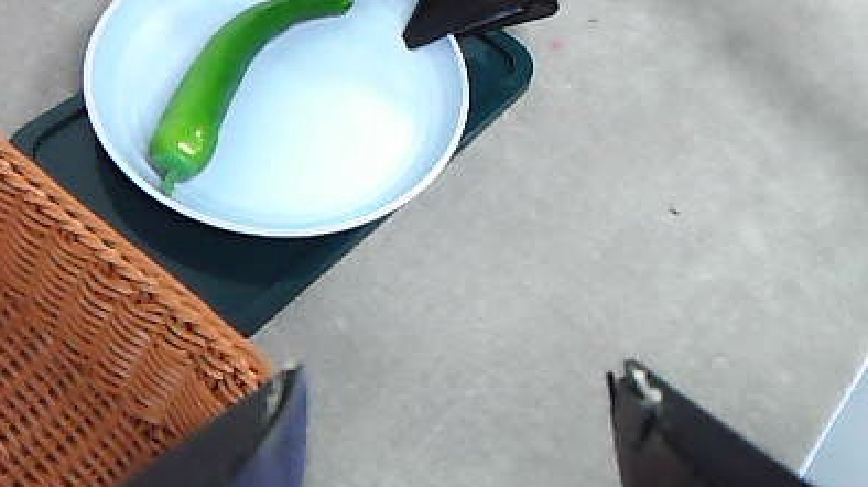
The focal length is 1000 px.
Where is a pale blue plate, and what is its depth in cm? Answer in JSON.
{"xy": [346, 117], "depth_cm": 55.9}
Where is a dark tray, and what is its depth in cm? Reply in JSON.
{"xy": [250, 276], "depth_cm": 49.0}
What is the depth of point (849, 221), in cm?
58.9
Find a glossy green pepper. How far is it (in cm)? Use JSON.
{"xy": [186, 137], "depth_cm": 49.5}
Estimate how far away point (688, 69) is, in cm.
63.9
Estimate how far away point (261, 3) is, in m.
0.576
